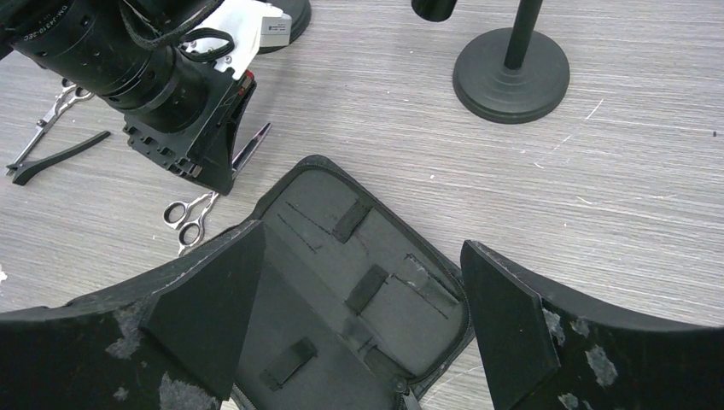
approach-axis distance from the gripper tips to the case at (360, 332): 0.028 metres
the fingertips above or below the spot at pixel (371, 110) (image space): below
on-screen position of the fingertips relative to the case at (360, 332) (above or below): above
